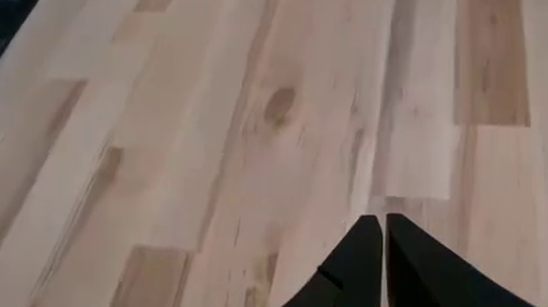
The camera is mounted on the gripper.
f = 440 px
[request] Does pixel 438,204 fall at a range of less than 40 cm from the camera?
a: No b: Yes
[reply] b
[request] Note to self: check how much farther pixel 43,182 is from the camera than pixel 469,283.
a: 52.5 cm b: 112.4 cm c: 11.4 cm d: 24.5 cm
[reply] d
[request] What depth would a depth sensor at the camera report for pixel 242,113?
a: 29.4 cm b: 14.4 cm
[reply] a
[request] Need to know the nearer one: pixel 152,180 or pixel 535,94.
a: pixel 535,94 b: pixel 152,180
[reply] a
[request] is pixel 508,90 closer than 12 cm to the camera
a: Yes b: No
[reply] b
